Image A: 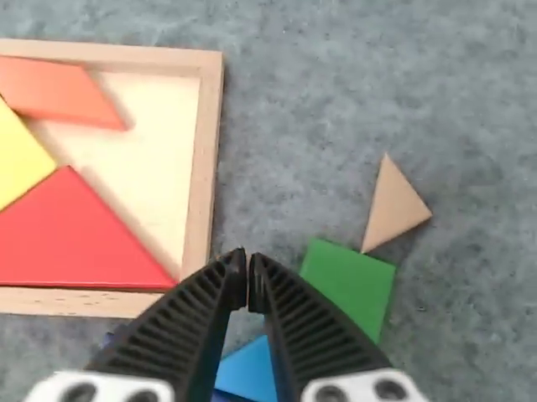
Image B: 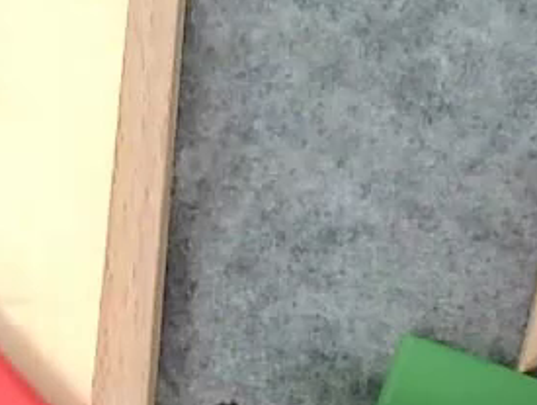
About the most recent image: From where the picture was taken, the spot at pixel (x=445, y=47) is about 18 centimeters away.
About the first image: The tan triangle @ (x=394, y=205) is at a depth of 16 centimeters.
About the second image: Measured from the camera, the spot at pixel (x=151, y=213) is 16 centimeters away.
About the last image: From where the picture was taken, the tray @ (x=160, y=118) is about 17 centimeters away.
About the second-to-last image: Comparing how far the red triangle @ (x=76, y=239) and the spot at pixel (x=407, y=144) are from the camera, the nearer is the red triangle @ (x=76, y=239).
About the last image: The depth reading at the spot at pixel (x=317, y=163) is 17 centimeters.
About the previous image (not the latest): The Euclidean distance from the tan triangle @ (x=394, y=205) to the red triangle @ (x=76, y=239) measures 13 centimeters.
